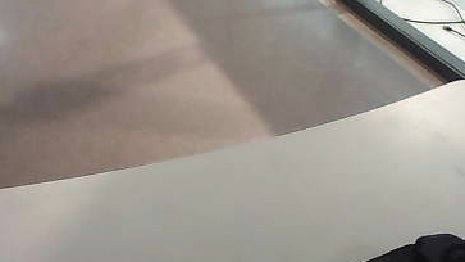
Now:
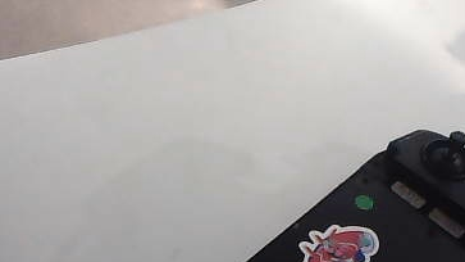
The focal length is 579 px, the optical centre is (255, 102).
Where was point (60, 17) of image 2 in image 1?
[133, 155]
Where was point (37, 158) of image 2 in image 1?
[124, 246]
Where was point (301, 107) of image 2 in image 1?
[332, 214]
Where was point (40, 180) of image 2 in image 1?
out of view
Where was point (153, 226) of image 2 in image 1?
out of view
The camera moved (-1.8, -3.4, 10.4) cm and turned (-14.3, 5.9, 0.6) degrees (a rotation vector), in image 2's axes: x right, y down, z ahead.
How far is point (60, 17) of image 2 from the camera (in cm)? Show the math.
Match in image 1: (133, 155)
Lens distortion: small
Without the rotation = (133, 155) rotated by (14.3, -5.9, -0.6) degrees = (67, 11)
Disparity in x = 67 - 60 = 7 px, too small to triangulate
Depth ≈ 140.2 cm
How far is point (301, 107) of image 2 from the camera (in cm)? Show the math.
Match in image 1: (332, 214)
Lens distortion: small
Without the rotation = (332, 214) rotated by (14.3, -5.9, -0.6) degrees = (271, 67)
Disparity in y = 67 - 107 = -40 px
Pixels from centre = 67 - 102 = -35 px
Depth = (focal length × move down - pixels from centre × move ahead) / disparity = (579 × (-3.4) - (-35) × 10.4) / (-40) = (-1968.6 - (-364)) / (-40) = -1604.6 / (-40) = 40.1 cm
